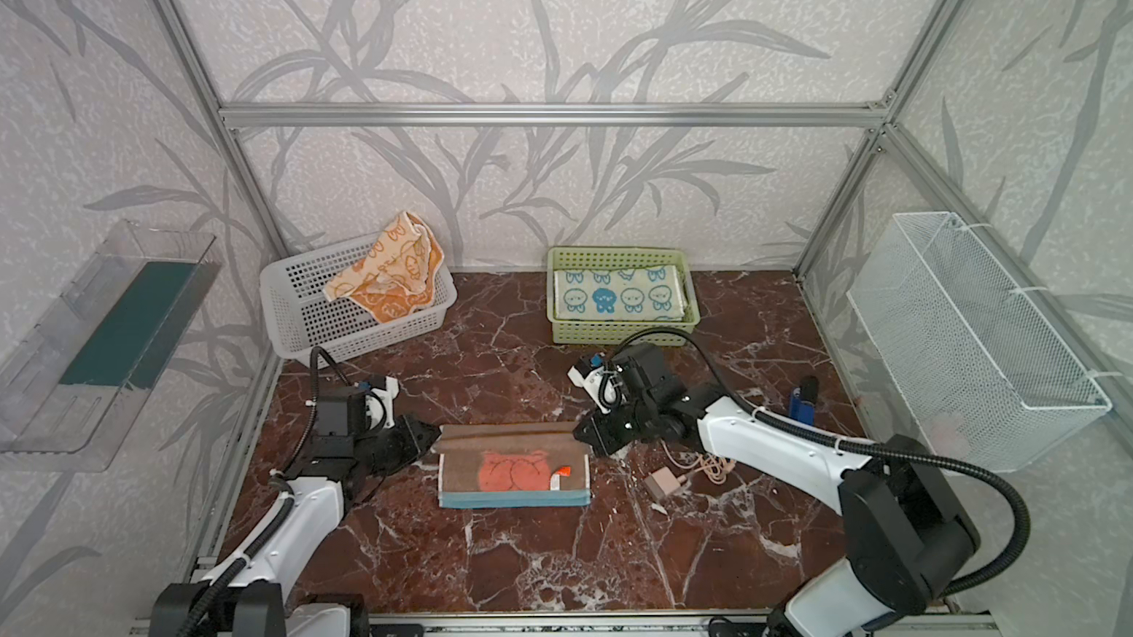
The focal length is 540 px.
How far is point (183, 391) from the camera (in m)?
0.91
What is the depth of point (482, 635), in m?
0.79
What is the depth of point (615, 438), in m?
0.79
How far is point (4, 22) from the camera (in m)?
0.59
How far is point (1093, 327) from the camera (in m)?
0.65
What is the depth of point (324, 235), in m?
1.22
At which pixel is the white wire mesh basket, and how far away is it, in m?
(965, 380), 0.807 m
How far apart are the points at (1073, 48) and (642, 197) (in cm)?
65.3
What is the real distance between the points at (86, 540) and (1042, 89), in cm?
140.0
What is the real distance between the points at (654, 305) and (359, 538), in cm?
70.2
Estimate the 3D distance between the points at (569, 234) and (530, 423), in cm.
45.8
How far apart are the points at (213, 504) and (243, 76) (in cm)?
75.3
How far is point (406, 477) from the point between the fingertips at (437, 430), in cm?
12.1
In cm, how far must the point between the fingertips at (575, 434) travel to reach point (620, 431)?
12.5
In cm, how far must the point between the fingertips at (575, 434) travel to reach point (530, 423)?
14.0
